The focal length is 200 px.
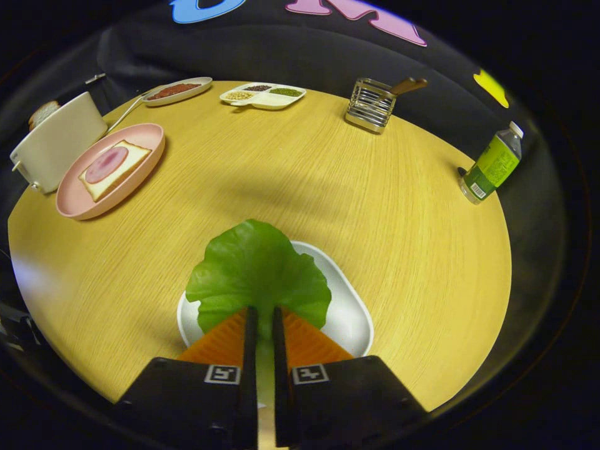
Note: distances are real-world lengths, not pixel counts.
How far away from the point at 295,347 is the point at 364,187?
0.715 ft

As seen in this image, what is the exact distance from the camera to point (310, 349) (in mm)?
88

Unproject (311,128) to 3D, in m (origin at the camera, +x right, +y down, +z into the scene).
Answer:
(0.025, -0.184, 0.307)

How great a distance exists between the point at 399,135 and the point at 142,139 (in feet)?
1.55

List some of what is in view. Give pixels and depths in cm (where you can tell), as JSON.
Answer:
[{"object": "glossy rounded white tray", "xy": [352, 312], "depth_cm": 16.0}, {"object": "ruffled leafy greens", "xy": [257, 272]}]

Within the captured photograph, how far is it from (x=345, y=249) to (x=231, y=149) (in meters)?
0.21

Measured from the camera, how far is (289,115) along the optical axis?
1.068 ft

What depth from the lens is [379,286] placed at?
17.9 centimetres

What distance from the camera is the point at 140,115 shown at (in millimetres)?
321

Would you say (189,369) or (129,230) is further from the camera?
(129,230)

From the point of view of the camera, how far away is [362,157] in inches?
11.03

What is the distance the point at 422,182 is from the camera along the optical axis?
273 millimetres

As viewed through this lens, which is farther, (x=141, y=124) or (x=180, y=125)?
(x=180, y=125)

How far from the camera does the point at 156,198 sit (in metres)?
0.20

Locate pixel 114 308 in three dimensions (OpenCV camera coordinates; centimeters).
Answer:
(-18.4, 9.8, 12.6)

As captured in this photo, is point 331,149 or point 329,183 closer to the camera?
point 329,183

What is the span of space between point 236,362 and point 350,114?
1.312 feet

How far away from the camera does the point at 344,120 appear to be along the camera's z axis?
0.34 m
